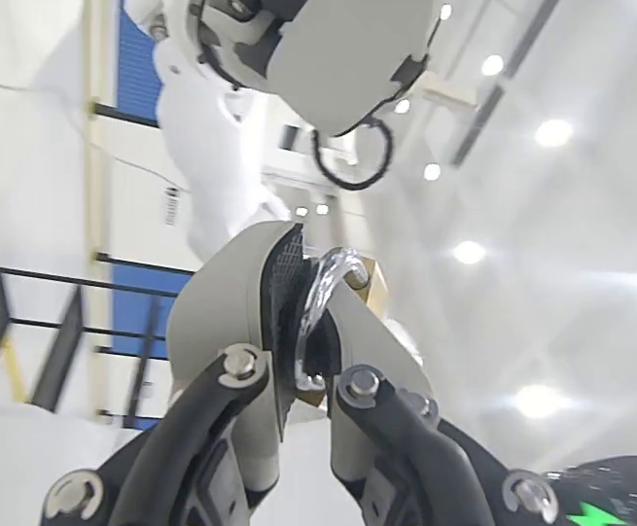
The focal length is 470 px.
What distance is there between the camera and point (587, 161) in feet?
14.99

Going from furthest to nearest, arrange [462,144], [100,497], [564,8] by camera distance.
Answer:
[462,144], [564,8], [100,497]

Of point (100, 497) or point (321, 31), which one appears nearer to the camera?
point (100, 497)

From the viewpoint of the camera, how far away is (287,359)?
11.0cm

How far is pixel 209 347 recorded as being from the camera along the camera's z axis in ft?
0.32

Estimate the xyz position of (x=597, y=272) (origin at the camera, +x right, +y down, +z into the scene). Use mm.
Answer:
(2656, 92, 4403)

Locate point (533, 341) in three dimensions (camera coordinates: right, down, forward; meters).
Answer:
(2.254, 0.825, 4.864)

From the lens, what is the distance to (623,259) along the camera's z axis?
165.69 inches

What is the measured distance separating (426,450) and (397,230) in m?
6.72

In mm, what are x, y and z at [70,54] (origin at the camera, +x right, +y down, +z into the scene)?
(-1423, -1195, 2611)

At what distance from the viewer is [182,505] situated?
7.0 centimetres

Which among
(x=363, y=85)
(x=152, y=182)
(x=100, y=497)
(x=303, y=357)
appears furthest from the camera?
(x=152, y=182)

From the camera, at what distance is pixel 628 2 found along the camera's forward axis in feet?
13.88

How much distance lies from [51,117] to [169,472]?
291.1 centimetres

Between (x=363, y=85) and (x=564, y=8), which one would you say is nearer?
(x=363, y=85)

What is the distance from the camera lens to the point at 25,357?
288.2 centimetres

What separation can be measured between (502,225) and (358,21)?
5.61 m

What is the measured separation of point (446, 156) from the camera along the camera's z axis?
6.13m

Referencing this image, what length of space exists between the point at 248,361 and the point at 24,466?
0.47m

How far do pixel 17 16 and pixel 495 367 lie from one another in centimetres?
546.3

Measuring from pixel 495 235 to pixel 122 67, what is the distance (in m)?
4.23

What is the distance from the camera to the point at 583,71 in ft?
15.18

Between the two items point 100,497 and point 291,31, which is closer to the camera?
point 100,497
